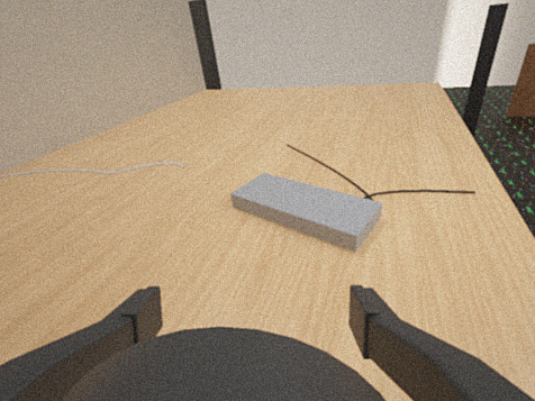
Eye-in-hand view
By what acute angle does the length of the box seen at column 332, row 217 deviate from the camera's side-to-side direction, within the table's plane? about 39 degrees
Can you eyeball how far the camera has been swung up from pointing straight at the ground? about 59 degrees
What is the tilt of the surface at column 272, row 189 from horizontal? about 0 degrees
